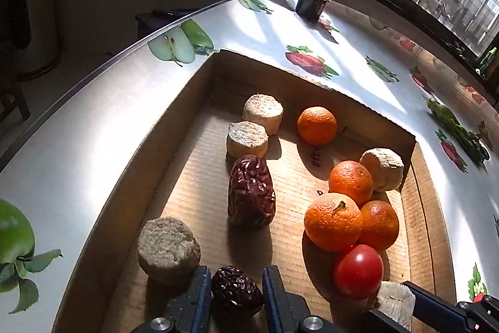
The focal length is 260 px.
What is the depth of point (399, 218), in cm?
19.1
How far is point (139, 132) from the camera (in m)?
0.168
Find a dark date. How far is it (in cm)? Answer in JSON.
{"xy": [251, 207], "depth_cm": 13.1}
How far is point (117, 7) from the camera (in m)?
1.082
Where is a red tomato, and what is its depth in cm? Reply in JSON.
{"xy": [357, 272], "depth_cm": 12.6}
